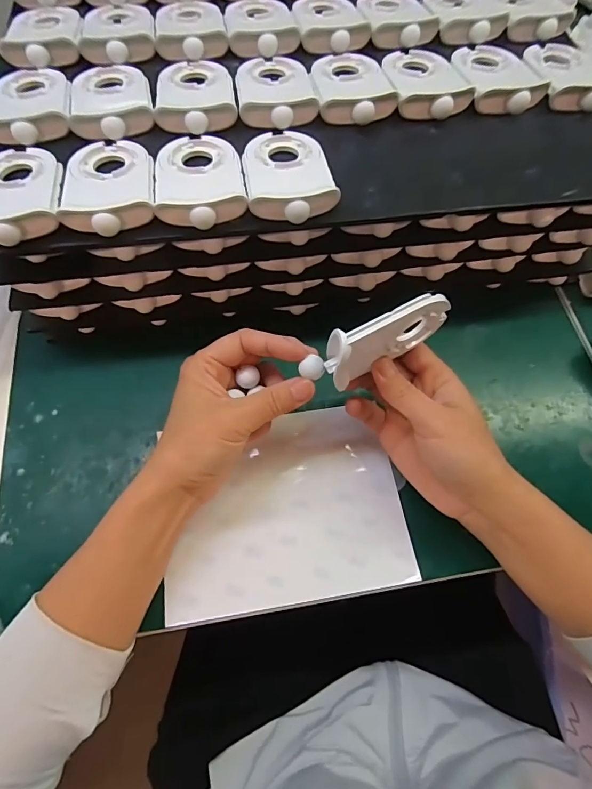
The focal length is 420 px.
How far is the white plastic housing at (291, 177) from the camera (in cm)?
28.5
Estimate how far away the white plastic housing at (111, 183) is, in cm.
28.0
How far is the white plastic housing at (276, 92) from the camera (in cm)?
32.3
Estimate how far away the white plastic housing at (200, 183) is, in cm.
28.2
